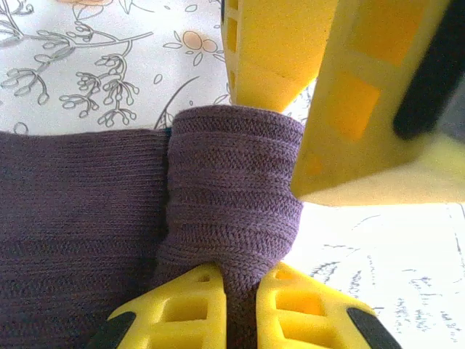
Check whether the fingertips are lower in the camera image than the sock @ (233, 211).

yes

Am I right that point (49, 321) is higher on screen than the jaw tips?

no

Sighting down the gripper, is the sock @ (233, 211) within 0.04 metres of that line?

yes

